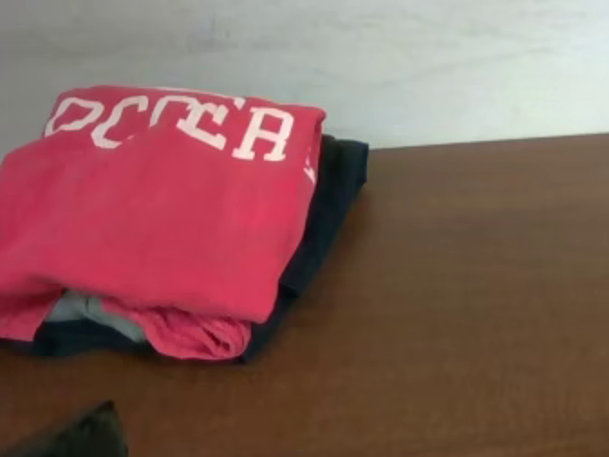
Compute the depth of point (x=503, y=71) in camera coordinates. Report lengths in inches. 22.2 in.
distance camera the white wall at (x=557, y=2)
Report lengths in inches. 20.7 in.
Compute the depth of point (x=42, y=165) in camera coordinates. Report lengths in inches. 16.3 in.
Range to point (x=449, y=215)? Report lengths in inches. 19.1 in.
Compute the norm of the vector from the white wall at (x=557, y=2) to point (x=51, y=87). Report lengths in inches. 19.7 in.
In this image, which is closer: point (x=367, y=326) or point (x=266, y=73)? Point (x=367, y=326).
